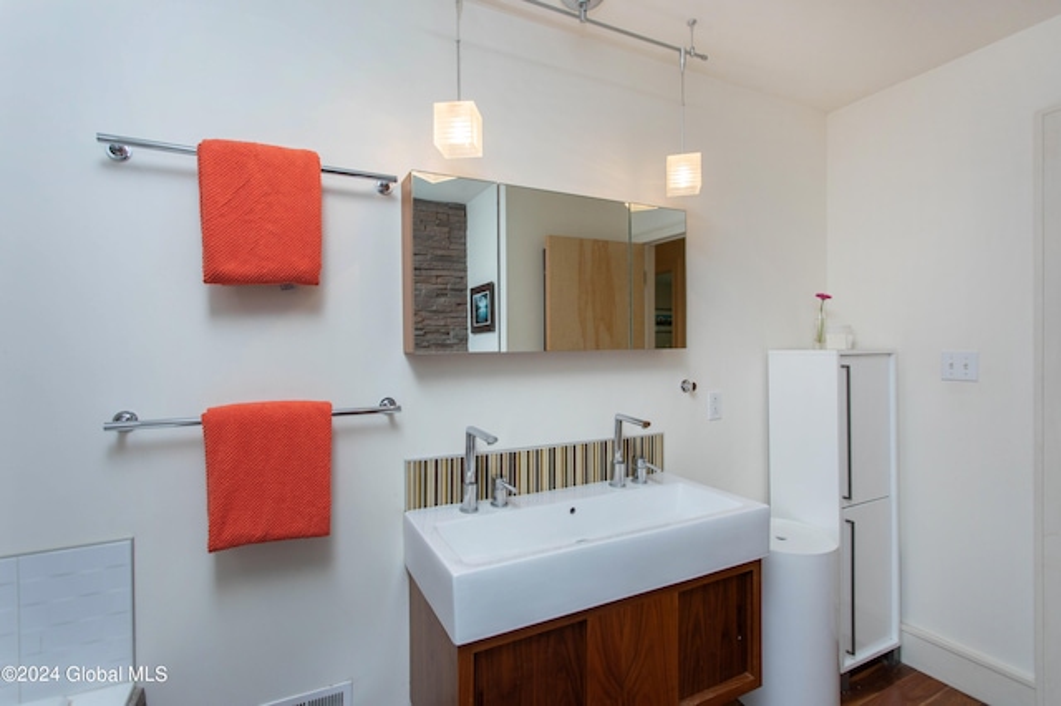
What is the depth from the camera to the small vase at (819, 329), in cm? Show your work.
Edge pixels: (822, 304), (820, 349)
Physical size across the view ≈ 20.4 cm
Apparent size = √((822 − 820)² + (349 − 304)²) = 45 px
Focal length ≈ 500 px
Distance from the camera = focal length × physical size ÷ apparent size = 500 × 20.4 ÷ 45 = 226.7 cm
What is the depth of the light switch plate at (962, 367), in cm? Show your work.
Edge pixels: (941, 366), (978, 366)
Physical size across the view ≈ 14.7 cm
Apparent size = 978 − 941 = 37 px
Distance from the camera = focal length × physical size ÷ apparent size = 500 × 14.7 ÷ 37 = 198.6 cm
